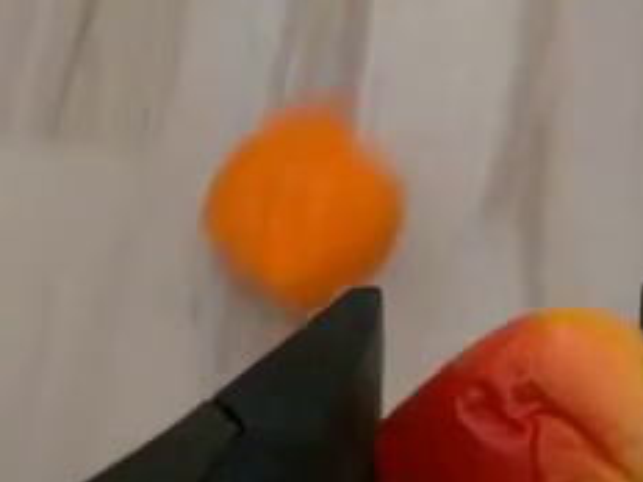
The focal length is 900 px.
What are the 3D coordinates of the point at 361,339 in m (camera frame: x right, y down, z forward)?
(0.004, 0.010, 0.089)

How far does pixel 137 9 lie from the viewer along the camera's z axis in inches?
9.12

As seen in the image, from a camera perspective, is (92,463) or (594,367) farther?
(92,463)

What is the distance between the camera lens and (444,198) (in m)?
0.211

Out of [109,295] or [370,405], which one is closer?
[370,405]

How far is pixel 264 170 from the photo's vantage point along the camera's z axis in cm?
18.7

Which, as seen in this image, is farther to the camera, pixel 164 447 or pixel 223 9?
pixel 223 9

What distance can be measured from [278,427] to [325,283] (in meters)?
0.115

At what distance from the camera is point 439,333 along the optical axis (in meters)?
0.201

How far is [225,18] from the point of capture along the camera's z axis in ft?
0.753

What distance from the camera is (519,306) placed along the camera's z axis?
0.661 feet

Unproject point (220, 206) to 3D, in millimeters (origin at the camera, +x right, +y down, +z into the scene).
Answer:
(-21, -8, 191)

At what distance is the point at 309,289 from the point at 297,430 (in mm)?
115

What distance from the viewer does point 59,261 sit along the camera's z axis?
0.698 ft

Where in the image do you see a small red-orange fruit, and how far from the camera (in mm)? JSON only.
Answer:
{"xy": [536, 455], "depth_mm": 84}

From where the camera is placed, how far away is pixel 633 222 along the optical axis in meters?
0.205

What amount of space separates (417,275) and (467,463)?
0.120m
